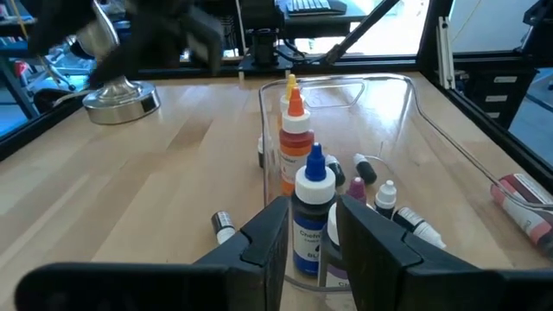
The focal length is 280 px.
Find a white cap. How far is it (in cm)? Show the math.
Position in the image: (315, 193)
Edge pixels: (295, 185), (334, 185)
Size in pixels = 334 - 295 = 39 px
Physical size ~ 2.5 cm
Depth = focal length * physical size / size in pixels = 280 * 2.5 / 39 = 17.9 cm
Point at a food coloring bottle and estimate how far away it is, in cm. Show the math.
Position in the image: (296, 136)
Edge pixels: (280, 141), (313, 141)
Size in pixels = 313 - 280 = 33 px
Physical size ~ 2.9 cm
Depth = focal length * physical size / size in pixels = 280 * 2.9 / 33 = 24.6 cm
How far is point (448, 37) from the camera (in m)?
0.56
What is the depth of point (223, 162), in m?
0.38
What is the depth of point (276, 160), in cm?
38.1
